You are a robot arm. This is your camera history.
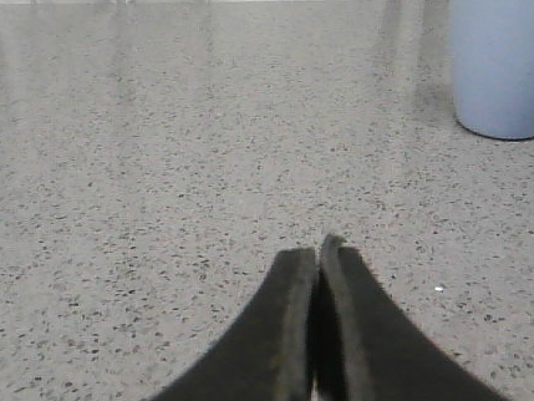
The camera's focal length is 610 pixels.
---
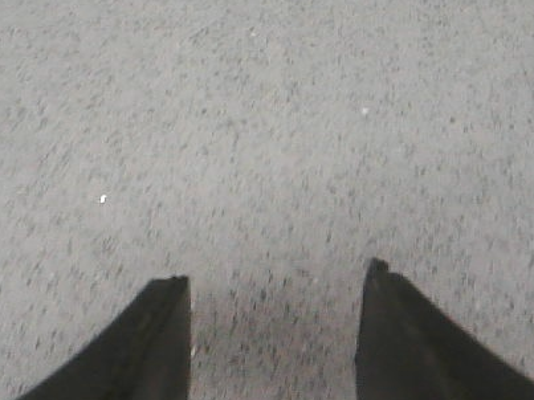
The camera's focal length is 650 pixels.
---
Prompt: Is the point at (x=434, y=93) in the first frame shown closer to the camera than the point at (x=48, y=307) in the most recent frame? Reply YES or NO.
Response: NO

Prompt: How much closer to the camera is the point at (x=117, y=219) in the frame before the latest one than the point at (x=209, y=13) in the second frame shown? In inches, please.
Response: 4.4

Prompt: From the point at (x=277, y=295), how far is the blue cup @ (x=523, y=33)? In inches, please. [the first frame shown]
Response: 10.0

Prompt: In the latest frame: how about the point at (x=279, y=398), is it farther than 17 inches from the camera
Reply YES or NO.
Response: NO

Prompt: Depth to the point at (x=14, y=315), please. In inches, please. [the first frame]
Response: 9.2

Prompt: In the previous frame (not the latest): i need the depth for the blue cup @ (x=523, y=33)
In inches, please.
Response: 11.6

